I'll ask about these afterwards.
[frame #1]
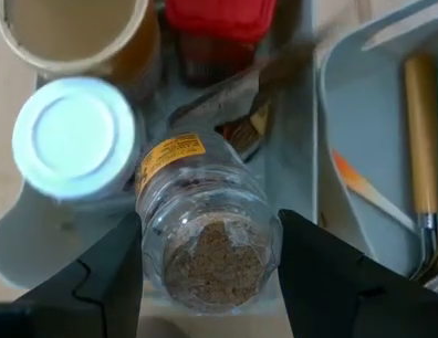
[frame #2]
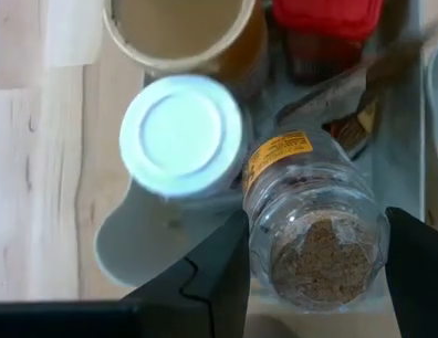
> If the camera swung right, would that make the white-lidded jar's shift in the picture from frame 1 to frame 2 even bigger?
no
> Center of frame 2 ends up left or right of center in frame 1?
left
